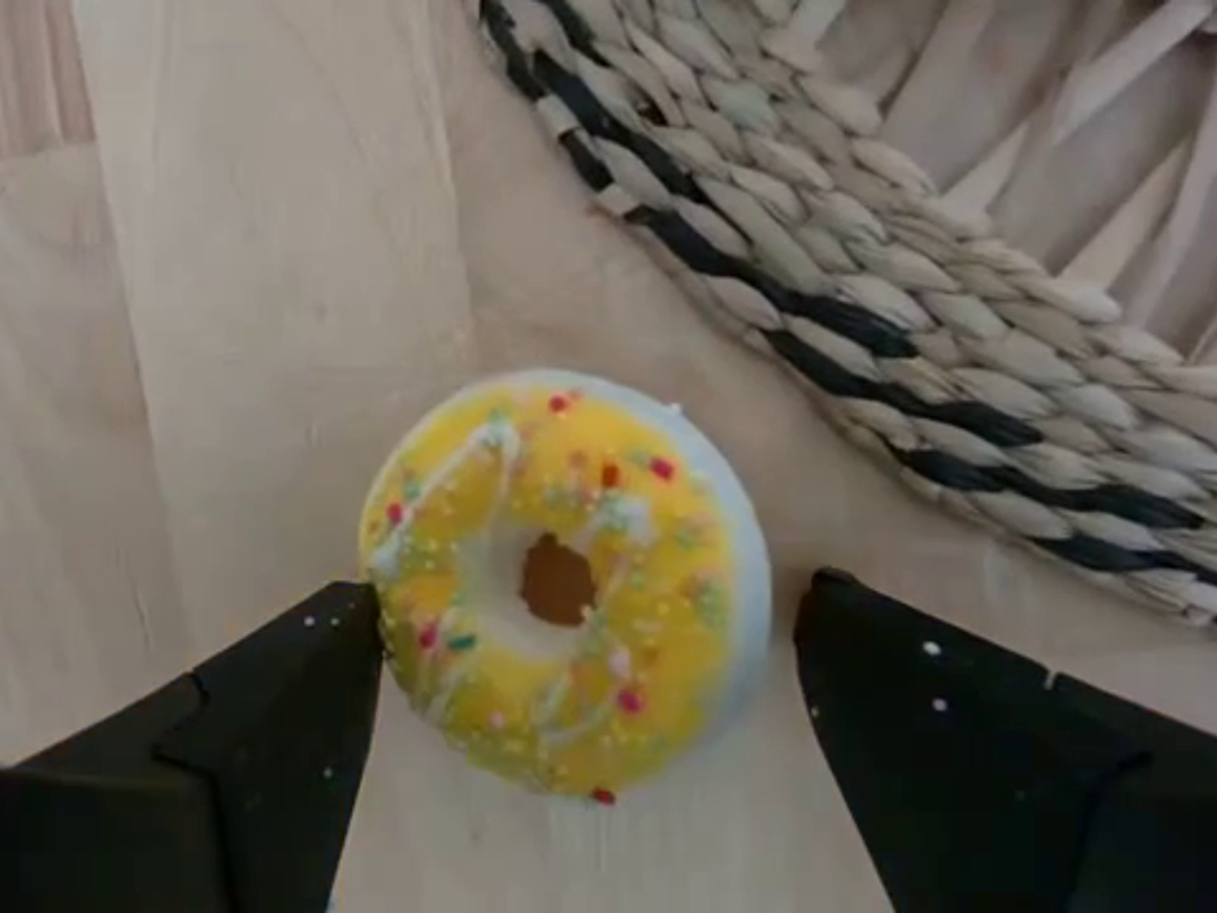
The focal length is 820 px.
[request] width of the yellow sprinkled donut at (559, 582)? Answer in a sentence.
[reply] The yellow sprinkled donut at (559, 582) is approximately 4.6 centimeters in width.
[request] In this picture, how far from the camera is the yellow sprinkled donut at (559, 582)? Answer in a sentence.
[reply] The distance from the camera to the yellow sprinkled donut at (559, 582) comes out to 9.4 centimeters.
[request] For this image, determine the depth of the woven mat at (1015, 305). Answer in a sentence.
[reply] From the lens, the woven mat at (1015, 305) is about 9.5 centimeters away.
